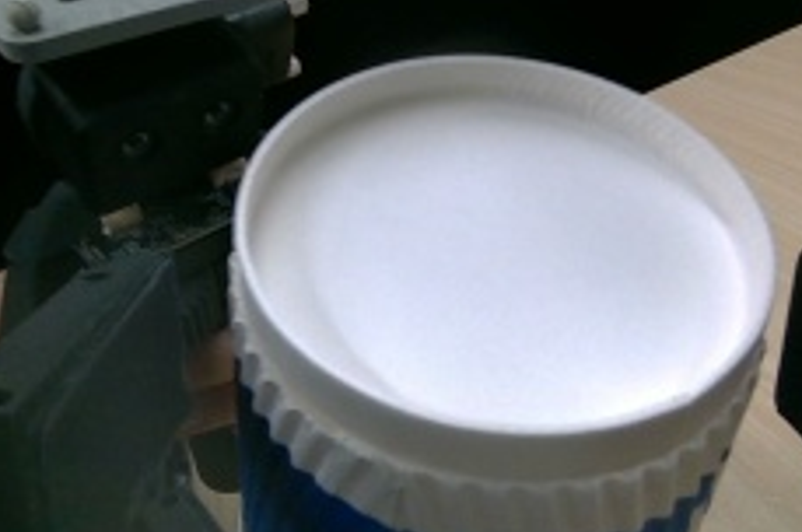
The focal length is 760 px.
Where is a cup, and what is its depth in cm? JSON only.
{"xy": [502, 281], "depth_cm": 8.3}
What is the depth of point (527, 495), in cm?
7.3
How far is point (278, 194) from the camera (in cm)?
8.7
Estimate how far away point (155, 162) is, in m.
0.17
